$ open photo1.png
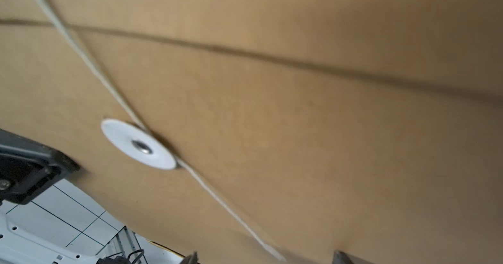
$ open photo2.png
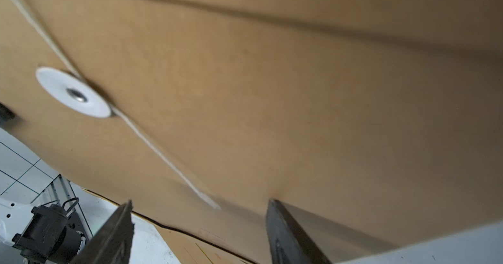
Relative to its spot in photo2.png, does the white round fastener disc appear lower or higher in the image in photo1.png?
Lower

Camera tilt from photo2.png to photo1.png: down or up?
Up

